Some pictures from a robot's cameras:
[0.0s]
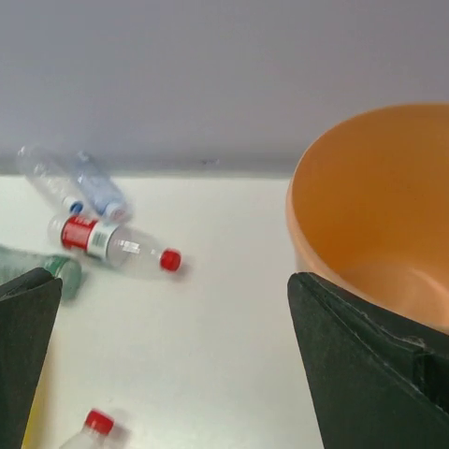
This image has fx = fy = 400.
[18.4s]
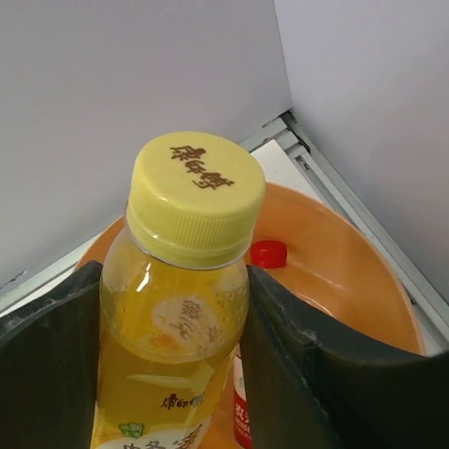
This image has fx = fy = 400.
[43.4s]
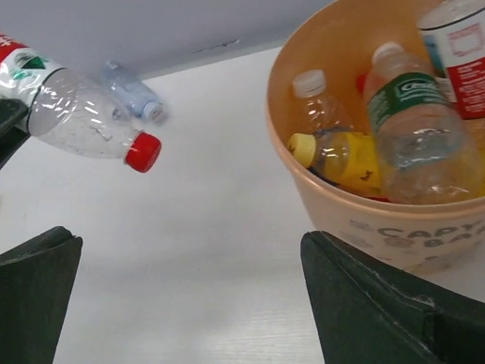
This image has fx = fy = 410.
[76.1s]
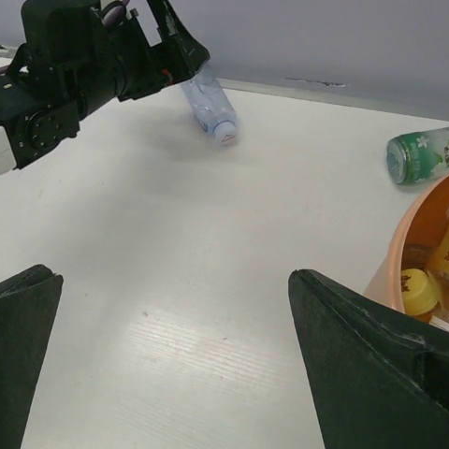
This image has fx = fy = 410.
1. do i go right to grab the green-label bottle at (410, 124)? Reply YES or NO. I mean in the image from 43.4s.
YES
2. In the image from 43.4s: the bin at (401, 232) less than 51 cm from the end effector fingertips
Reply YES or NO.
YES
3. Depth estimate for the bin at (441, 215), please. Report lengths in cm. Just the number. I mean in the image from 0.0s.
45.3
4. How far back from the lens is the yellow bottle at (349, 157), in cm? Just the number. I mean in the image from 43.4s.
35.9
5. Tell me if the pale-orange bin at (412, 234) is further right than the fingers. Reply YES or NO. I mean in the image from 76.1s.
YES
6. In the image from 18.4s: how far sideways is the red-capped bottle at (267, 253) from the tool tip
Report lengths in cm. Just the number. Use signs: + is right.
+7.9
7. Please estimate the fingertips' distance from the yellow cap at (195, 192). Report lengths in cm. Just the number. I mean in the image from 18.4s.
6.4
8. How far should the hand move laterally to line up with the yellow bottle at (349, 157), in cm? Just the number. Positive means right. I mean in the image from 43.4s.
+13.9
